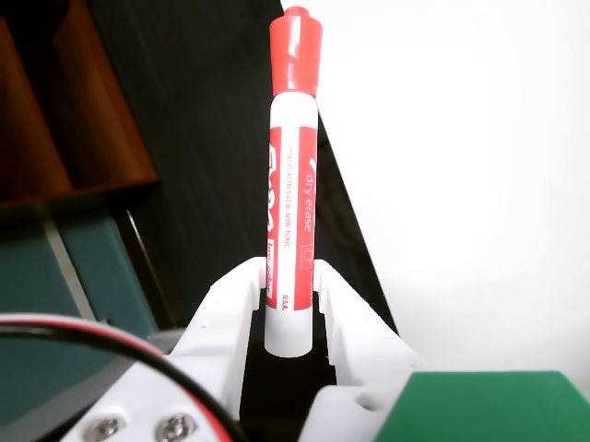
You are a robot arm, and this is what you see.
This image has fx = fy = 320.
Please compare the spot at pixel <441, 90> and the red marker at <292, 184> and say which is nearer to the camera.
The nearer one is the red marker at <292, 184>.

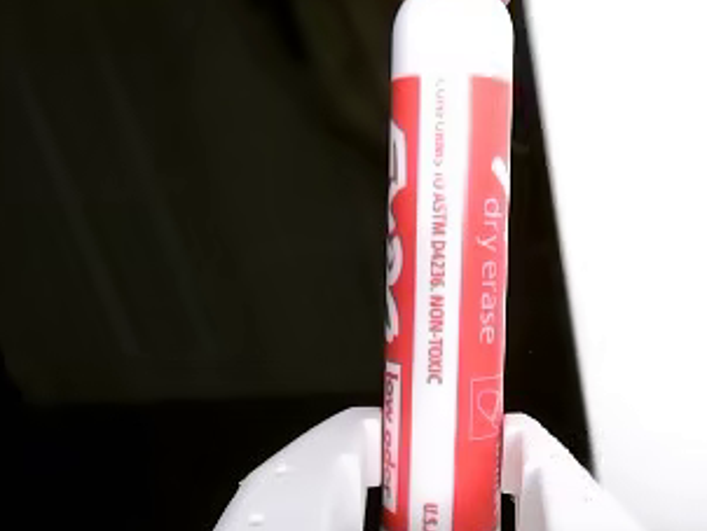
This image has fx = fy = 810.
Please compare the spot at pixel <417, 69> and the spot at pixel <687, 17> and say which is nearer to the camera.
The nearer one is the spot at pixel <417, 69>.

